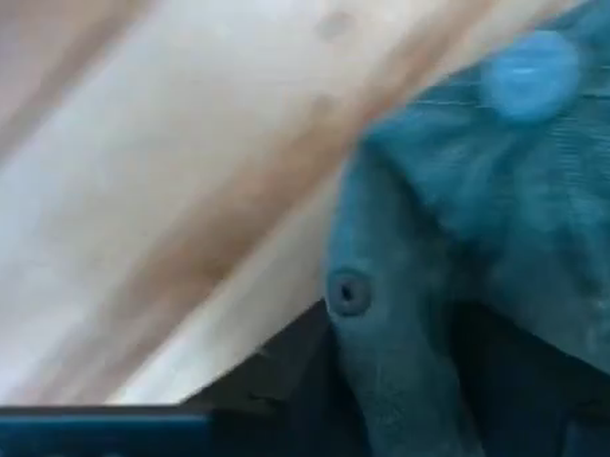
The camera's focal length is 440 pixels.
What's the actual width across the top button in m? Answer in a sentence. I'd put it at 0.021 m.
